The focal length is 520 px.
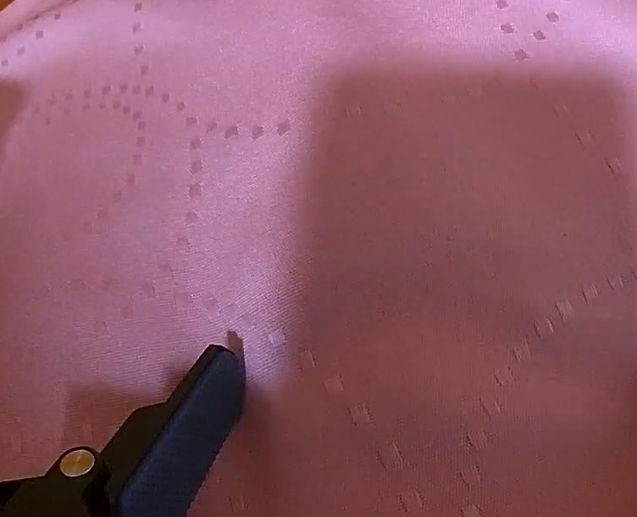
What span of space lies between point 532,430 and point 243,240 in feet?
0.262

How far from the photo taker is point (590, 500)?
8.8 cm

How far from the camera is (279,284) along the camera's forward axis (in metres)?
0.124

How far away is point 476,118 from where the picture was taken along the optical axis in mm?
129

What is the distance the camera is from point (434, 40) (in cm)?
14.5

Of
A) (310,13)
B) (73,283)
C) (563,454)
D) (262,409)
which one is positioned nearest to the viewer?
(563,454)

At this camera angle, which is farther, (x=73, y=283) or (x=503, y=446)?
(x=73, y=283)

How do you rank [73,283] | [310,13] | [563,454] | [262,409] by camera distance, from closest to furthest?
[563,454] < [262,409] < [73,283] < [310,13]

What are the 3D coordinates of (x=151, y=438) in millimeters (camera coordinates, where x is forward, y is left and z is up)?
(88, 31, -32)

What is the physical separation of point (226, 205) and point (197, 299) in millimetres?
26

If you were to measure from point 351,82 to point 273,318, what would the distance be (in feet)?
0.231

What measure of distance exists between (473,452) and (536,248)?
4.7 centimetres

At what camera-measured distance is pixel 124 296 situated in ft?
0.439

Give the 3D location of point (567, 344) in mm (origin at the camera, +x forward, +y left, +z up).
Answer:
(101, -51, -19)

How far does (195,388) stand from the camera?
101 millimetres

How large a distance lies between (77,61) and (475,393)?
0.183 metres

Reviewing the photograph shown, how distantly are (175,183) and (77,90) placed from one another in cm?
7.1

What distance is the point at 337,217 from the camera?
0.414 feet

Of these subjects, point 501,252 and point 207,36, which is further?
point 207,36

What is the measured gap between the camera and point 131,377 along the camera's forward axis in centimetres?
12.4

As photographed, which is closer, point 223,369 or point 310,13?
point 223,369

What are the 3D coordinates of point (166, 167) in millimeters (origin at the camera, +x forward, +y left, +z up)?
(148, 45, 25)

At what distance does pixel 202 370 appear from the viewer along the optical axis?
106mm
